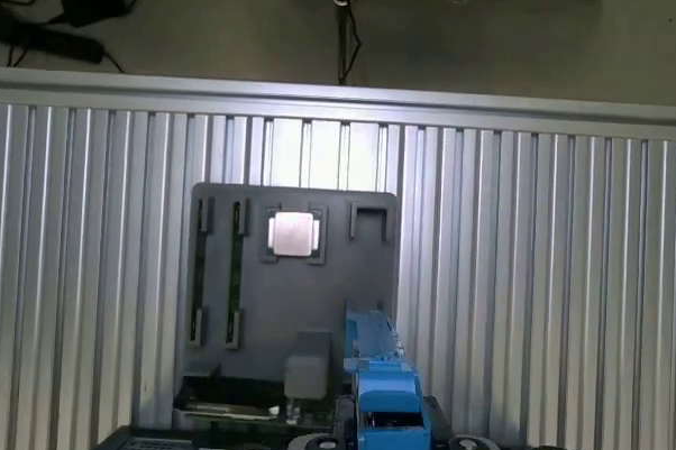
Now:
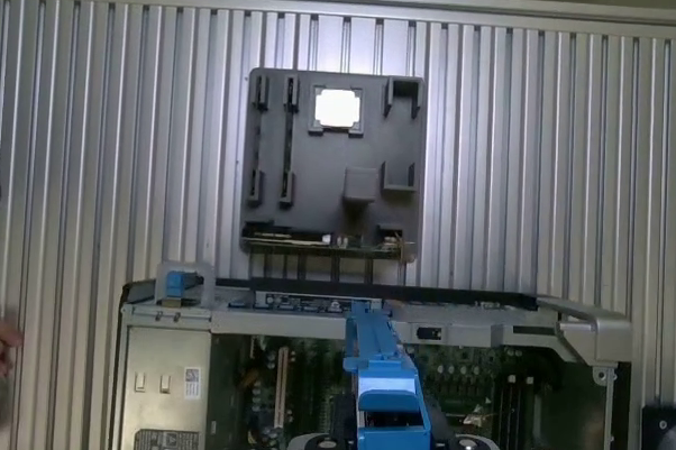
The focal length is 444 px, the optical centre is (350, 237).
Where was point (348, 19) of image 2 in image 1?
[309, 122]
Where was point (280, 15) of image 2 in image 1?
[228, 118]
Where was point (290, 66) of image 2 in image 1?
[240, 179]
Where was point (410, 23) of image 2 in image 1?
[381, 125]
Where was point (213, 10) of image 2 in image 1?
[151, 113]
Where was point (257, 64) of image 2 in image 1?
[202, 177]
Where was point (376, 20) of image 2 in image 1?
[341, 123]
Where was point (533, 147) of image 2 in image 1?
[524, 271]
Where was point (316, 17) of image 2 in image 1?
[271, 120]
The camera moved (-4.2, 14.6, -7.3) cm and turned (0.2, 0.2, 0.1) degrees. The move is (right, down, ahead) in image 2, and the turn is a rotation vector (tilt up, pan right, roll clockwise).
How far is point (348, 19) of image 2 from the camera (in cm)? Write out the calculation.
Match in image 1: (309, 122)
Lens distortion: small
Without the rotation = (309, 122) rotated by (-0.2, -0.2, -0.1) degrees = (307, 124)
Parallax in y = 124 - 19 = 105 px
Pixels from centre = 124 - 237 = -113 px
Depth = (focal length * move down - pixels from centre * move ahead) / parallax = (444 * 14.6 - (-113) * (-7.3)) / 105 = (6482.4 - 824.9) / 105 = 5657.5 / 105 = 53.9 cm
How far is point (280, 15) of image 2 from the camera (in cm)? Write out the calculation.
Match in image 1: (228, 118)
Lens distortion: small
Without the rotation = (228, 118) rotated by (-0.2, -0.2, -0.1) degrees = (226, 120)
Parallax in y = 120 - 15 = 105 px
Pixels from centre = 120 - 237 = -117 px
Depth = (focal length * move down - pixels from centre * move ahead) / parallax = (444 * 14.6 - (-117) * (-7.3)) / 105 = (6482.4 - 854.1) / 105 = 5628.3 / 105 = 53.6 cm
